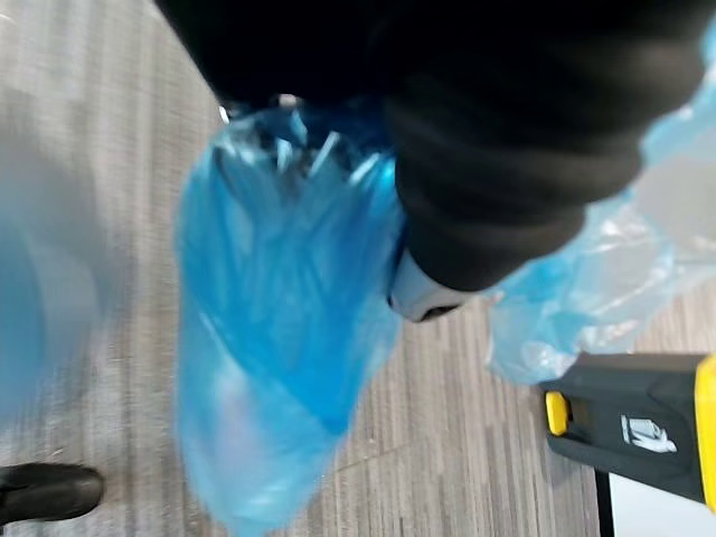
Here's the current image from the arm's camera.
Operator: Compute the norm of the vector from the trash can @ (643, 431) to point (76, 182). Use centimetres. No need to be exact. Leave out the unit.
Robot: 122
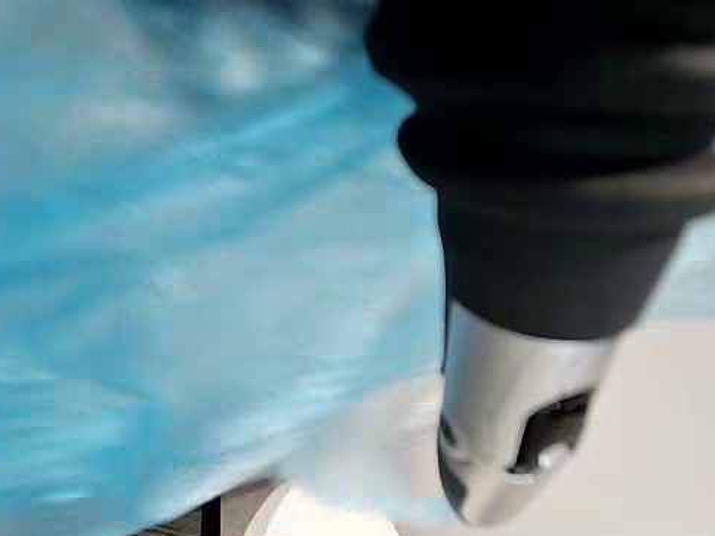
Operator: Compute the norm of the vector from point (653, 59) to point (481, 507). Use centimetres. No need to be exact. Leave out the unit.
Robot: 8
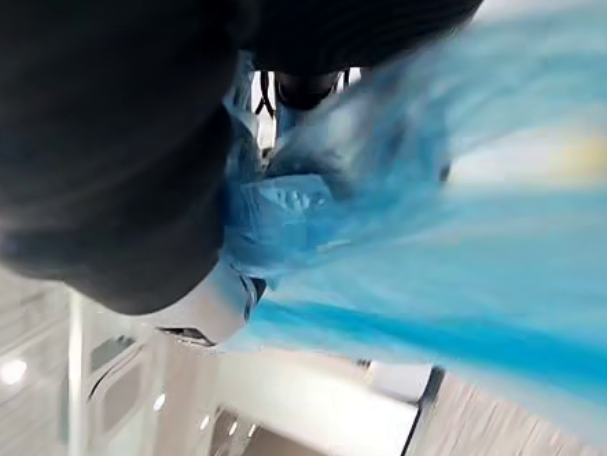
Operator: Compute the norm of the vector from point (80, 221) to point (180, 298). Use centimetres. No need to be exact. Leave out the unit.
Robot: 4
